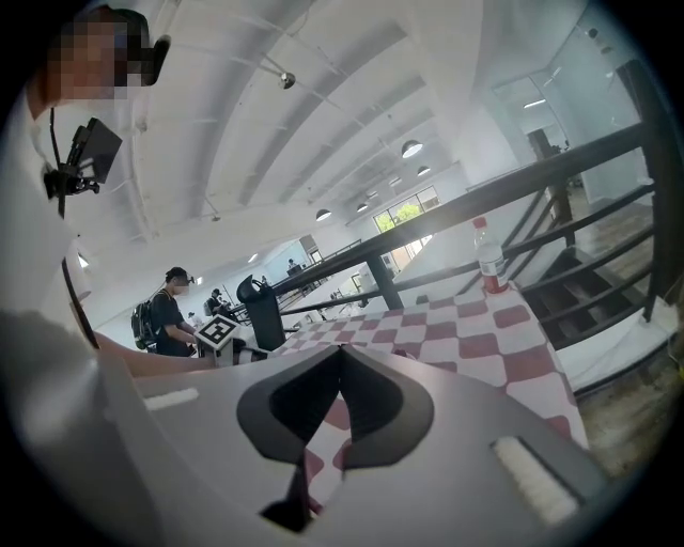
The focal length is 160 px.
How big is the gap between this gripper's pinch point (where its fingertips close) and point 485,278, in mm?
448

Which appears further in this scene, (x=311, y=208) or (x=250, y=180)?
(x=311, y=208)

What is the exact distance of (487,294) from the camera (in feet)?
1.15

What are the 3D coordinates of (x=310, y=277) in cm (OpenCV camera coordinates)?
(-18.3, 5.9, 91.7)

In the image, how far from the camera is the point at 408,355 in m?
0.37

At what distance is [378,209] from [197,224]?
19.302ft

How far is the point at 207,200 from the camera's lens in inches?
119.59

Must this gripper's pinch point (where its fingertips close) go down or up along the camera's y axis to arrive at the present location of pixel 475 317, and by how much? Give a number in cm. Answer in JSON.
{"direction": "down", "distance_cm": 8.1}

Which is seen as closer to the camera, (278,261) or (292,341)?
(292,341)

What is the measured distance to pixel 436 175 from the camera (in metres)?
4.71

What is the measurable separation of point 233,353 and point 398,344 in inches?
16.18

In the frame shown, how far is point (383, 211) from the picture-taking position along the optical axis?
578.9 cm

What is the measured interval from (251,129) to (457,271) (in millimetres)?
3798

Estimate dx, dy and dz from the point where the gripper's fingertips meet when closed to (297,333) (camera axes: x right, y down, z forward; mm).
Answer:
(-254, 337, 779)

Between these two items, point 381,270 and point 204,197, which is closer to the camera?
point 381,270

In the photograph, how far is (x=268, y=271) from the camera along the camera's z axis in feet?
16.98

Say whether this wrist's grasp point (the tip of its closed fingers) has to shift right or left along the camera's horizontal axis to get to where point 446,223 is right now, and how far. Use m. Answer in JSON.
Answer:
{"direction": "right", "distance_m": 0.364}

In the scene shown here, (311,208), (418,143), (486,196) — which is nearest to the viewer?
(486,196)

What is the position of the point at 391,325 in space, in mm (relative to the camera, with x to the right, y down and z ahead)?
(174, 207, 542)

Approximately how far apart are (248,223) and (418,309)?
16.667 feet

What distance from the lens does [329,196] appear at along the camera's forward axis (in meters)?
5.89

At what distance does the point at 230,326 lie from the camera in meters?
0.26

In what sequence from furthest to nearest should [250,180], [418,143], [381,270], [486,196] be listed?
1. [250,180]
2. [418,143]
3. [381,270]
4. [486,196]

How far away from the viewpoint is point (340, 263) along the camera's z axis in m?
0.78

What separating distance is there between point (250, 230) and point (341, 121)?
379.2cm

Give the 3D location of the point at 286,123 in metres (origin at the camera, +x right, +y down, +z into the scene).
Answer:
(-1.151, -2.984, 2.607)

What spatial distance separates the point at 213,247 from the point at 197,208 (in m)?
1.09
